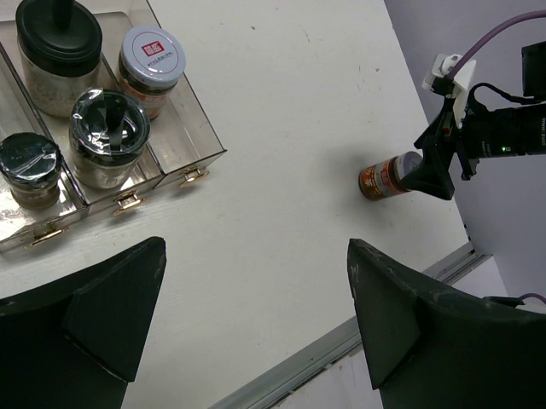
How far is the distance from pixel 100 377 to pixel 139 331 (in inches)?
1.05

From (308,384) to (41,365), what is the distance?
1.454 feet

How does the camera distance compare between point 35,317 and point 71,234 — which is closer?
point 35,317

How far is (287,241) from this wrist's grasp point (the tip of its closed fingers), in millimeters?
337

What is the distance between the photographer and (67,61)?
0.274 metres

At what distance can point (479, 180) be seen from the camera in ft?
2.413

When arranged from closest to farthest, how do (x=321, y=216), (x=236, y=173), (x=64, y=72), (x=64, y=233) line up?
(x=64, y=72) < (x=64, y=233) < (x=236, y=173) < (x=321, y=216)

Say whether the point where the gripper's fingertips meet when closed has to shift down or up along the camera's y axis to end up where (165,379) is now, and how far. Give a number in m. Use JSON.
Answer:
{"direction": "down", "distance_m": 0.172}

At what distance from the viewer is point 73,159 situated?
309 mm

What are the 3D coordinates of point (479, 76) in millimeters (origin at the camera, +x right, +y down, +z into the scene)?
(442, -273, 686)

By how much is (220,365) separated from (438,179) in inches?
14.24

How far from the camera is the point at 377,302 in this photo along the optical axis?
4.21 inches

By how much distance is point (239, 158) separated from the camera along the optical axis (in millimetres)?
468

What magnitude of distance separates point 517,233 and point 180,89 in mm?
734

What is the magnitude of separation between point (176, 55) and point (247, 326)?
1.068ft

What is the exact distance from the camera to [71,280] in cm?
9.3

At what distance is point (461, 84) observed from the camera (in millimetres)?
365

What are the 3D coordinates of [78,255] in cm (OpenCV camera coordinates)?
(-19.6, 4.9, 34.6)

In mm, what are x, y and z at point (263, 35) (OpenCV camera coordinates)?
(-6, -278, 536)

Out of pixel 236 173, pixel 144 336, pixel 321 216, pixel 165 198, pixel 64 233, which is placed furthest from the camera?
pixel 321 216

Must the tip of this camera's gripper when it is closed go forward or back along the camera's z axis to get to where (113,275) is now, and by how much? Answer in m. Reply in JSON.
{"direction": "back", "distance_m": 0.049}

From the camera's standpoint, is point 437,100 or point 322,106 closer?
point 322,106

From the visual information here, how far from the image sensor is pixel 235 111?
18.90 inches

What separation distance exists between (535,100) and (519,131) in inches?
1.33

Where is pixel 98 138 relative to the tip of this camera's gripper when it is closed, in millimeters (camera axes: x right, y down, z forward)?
(-131, -73, 121)

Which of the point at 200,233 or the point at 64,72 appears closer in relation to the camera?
the point at 64,72

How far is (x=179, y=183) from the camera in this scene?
1.362ft
